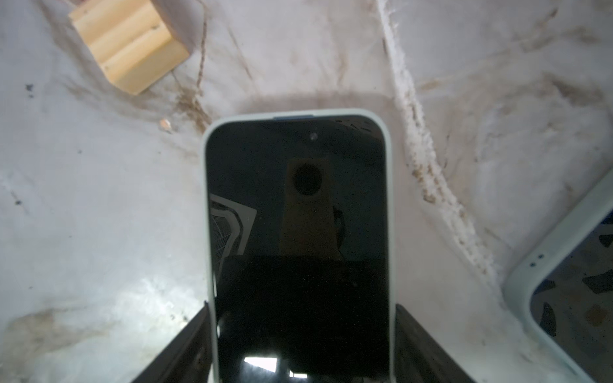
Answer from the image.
The distance between the lens and the spot at pixel (64, 80) is 9.8 cm.
The depth of the spot at pixel (149, 321) is 10.3 cm.
The camera sees the spot at pixel (73, 54) at a depth of 9.7 cm.
